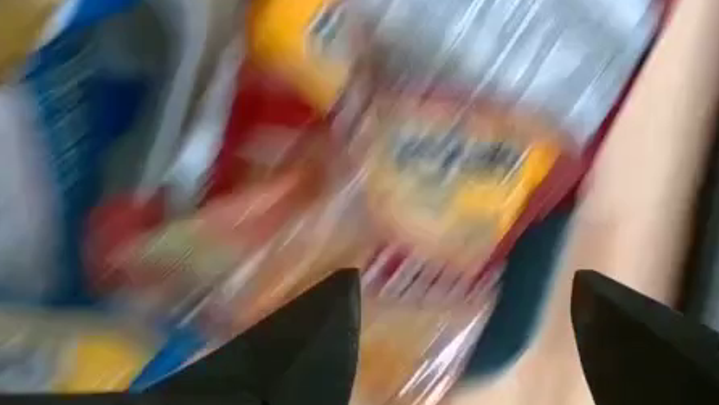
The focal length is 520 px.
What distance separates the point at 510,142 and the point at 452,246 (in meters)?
0.04

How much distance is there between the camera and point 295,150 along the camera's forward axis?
142 millimetres

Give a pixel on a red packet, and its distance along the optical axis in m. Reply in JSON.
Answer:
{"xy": [445, 102], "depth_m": 0.144}

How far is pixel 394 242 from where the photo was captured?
0.15m

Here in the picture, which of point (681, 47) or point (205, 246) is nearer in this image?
point (205, 246)

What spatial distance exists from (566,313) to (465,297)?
0.606 feet

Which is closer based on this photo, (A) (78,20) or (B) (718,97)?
(A) (78,20)

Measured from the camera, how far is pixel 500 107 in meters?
0.15

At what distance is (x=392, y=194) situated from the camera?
147 millimetres

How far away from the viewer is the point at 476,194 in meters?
0.15

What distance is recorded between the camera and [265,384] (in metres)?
0.06

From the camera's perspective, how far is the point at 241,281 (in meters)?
0.14

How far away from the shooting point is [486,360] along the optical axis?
0.21 m

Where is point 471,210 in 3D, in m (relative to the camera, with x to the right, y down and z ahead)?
(0.033, 0.002, 0.153)

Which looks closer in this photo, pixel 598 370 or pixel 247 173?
pixel 598 370

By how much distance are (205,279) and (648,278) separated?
0.31m

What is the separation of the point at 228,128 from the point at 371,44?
44mm

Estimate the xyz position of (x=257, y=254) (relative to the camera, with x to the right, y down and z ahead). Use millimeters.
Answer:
(-27, 14, 145)
